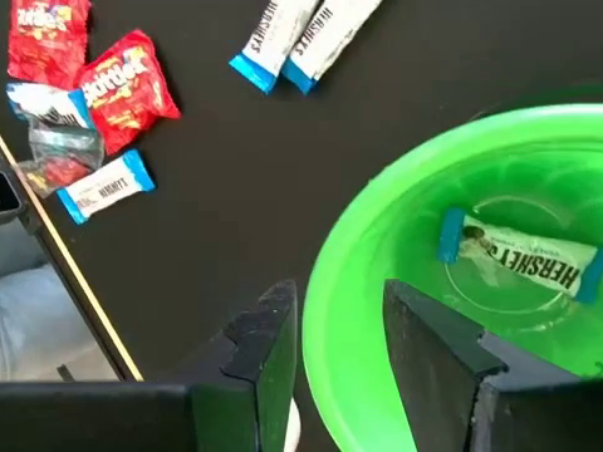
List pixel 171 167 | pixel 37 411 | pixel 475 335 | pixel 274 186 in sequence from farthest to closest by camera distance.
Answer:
pixel 171 167, pixel 274 186, pixel 475 335, pixel 37 411

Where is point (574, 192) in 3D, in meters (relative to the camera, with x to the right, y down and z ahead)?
(0.149, -0.018, 0.218)

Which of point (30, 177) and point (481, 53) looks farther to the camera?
point (30, 177)

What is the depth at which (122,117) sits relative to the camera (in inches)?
12.45

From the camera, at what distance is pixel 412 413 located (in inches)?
3.31

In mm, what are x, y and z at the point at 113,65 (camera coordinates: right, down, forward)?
(-142, -121, 309)

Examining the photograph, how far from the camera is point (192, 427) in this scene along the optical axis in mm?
35

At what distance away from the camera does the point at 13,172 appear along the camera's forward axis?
391 millimetres

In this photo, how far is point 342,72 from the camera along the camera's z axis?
0.860 feet

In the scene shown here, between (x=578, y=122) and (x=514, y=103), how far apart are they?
0.133 m

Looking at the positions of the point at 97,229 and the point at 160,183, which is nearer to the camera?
the point at 160,183

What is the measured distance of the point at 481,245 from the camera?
0.236 metres

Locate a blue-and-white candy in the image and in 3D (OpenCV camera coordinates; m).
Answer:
(525, 256), at (0.128, 0.018, 0.229)

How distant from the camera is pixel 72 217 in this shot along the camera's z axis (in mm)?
384

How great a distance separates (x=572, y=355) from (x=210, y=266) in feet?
0.842

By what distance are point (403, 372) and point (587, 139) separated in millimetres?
86

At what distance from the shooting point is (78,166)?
352 millimetres
